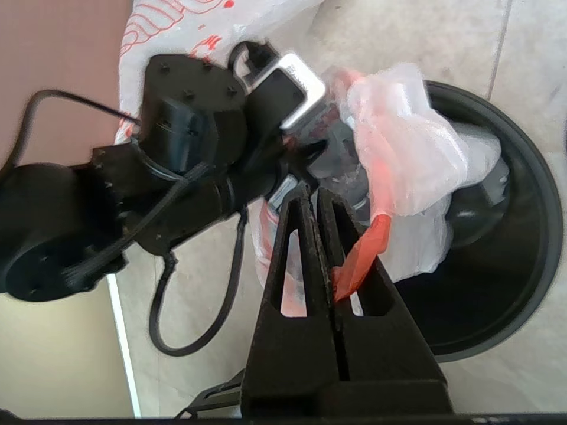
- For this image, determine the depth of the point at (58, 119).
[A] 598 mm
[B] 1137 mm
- [A]
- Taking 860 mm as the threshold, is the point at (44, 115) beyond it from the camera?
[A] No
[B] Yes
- [A]
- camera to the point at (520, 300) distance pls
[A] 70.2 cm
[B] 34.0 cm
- [B]
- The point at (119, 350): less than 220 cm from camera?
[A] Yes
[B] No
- [A]
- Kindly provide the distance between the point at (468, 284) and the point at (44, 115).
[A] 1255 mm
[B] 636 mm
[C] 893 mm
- [B]
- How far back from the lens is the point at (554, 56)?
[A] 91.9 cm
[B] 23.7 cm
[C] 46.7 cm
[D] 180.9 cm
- [C]
